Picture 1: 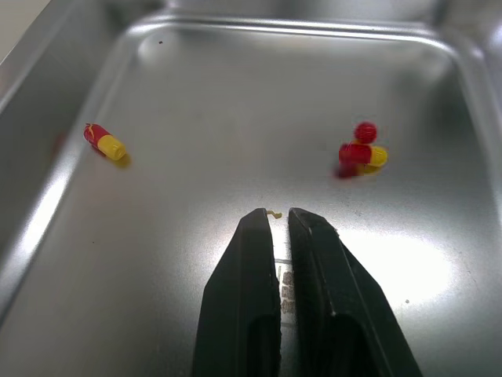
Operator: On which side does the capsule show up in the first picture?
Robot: left
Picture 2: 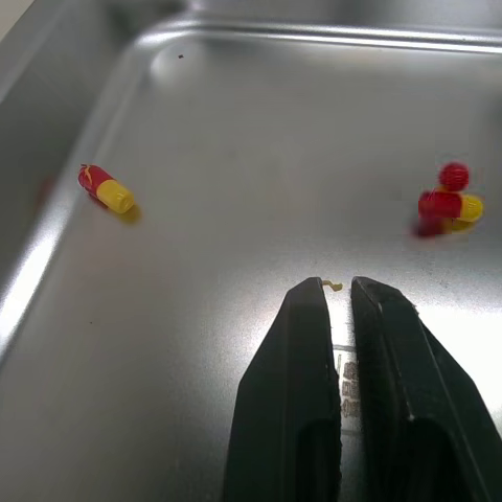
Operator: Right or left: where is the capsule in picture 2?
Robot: left
